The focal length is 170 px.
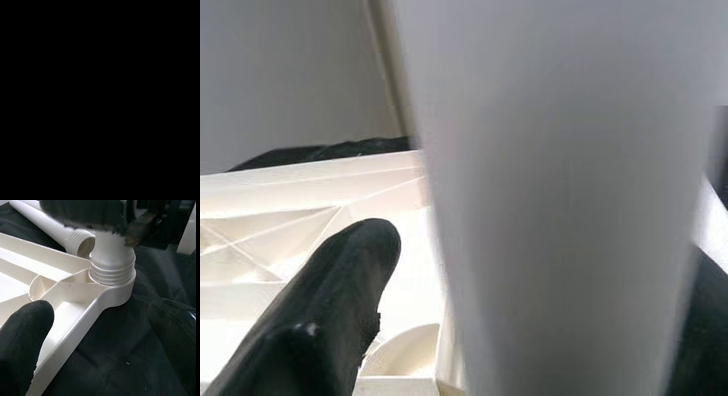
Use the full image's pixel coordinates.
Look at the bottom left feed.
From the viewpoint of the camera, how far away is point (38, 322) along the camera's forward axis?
3.05 inches

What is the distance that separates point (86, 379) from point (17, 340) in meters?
0.11

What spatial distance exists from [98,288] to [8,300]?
9.7 cm

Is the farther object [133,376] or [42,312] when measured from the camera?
[133,376]

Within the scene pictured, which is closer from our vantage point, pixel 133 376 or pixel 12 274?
pixel 133 376

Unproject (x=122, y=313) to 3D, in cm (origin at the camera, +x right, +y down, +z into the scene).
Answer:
(2.9, 1.8, 20.2)

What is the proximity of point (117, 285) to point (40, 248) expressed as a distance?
138 mm

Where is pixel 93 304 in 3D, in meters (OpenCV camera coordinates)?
(-0.005, 0.007, 0.170)

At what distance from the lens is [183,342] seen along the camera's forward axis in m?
0.07

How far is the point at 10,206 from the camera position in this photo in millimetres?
430

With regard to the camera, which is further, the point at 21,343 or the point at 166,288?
the point at 166,288

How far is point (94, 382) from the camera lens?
14.7 cm

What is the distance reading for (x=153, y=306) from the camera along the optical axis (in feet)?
0.32

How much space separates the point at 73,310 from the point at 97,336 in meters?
0.04

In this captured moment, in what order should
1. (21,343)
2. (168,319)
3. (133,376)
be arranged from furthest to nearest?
(133,376) → (168,319) → (21,343)

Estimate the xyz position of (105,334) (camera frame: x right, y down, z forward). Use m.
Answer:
(0.009, 0.039, 0.182)

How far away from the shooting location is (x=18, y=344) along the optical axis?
61 millimetres

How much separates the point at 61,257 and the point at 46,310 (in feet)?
0.53

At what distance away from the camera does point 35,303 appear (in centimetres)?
8.6

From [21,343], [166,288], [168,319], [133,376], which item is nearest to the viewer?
[21,343]

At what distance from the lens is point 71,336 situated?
151mm

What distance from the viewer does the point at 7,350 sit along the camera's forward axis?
0.185 feet
